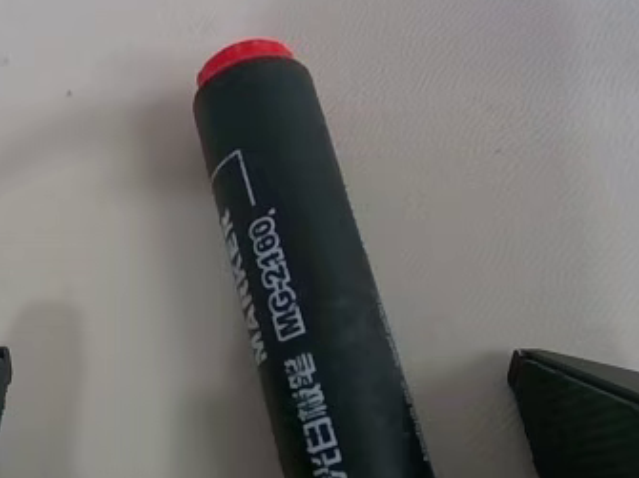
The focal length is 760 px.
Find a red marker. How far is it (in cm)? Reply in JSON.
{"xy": [323, 406], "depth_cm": 9.3}
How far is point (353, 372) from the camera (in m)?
0.09
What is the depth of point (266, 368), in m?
0.10
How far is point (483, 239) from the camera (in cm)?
10.8
